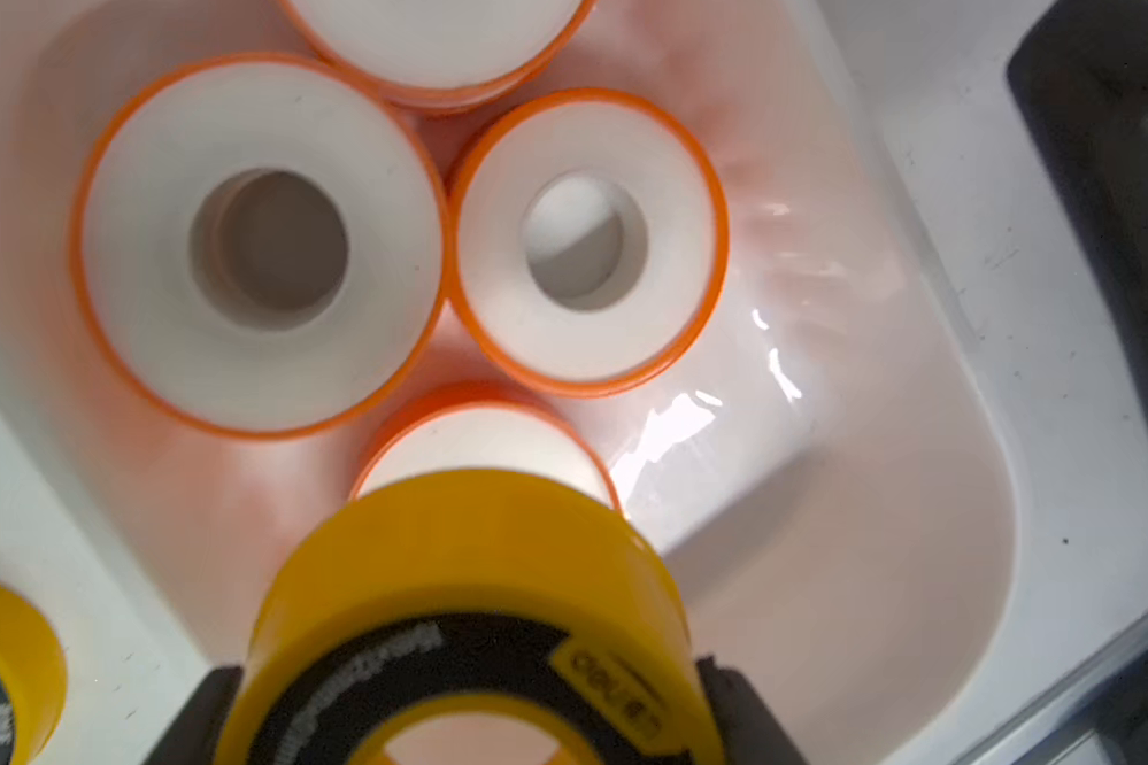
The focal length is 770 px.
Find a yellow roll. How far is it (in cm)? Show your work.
Location: (474, 592)
Edges: (226, 725), (709, 713)
Apparent size = √((709 - 226)² + (725 - 713)²) = 483 px
Actual size ≈ 4.7 cm
Distance = focal length × actual size / apparent size = 770 × 4.7 / 483 = 7.5 cm
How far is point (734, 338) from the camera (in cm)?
21.6
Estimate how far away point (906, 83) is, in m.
0.22
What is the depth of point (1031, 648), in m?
0.24
